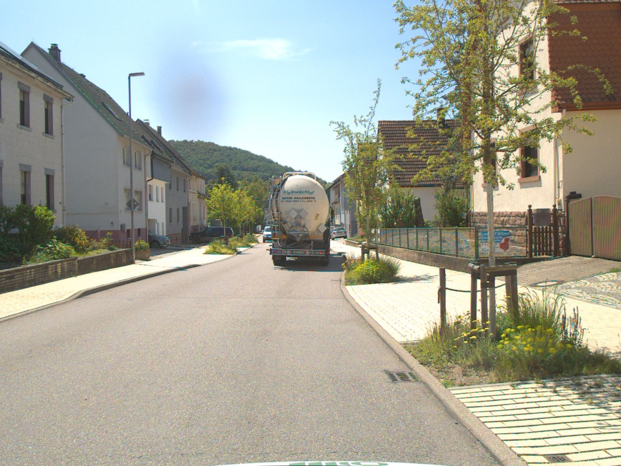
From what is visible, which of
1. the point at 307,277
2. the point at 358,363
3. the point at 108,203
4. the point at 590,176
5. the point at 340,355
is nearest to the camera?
the point at 358,363

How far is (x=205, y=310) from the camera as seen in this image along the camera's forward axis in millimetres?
12654

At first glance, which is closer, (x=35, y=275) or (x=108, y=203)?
(x=35, y=275)

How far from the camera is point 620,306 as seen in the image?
10.5 meters

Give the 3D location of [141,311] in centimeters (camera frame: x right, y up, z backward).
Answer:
(-341, -151, -1268)

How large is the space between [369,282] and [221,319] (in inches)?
316

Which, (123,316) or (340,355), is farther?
(123,316)

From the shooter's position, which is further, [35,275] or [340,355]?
[35,275]

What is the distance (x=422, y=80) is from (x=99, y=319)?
7.40 metres

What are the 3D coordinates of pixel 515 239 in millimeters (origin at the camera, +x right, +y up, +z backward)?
(7209, -215, -22104)

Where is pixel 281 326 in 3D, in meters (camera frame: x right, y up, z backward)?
(-0.50, -1.50, -10.57)

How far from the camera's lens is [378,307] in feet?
41.7

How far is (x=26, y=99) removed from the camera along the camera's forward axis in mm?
24745

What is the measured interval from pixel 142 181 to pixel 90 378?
3922cm

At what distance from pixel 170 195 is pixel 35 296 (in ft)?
134

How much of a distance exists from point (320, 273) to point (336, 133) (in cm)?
590

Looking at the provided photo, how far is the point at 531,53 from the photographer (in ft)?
22.5

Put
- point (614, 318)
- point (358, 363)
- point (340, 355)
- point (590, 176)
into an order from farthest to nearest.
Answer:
1. point (590, 176)
2. point (614, 318)
3. point (340, 355)
4. point (358, 363)

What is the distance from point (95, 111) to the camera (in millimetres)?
37978

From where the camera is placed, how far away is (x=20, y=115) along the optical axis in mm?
23970

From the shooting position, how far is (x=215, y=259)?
33.1 meters

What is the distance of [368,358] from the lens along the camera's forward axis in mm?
7732

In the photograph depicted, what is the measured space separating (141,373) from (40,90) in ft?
73.2
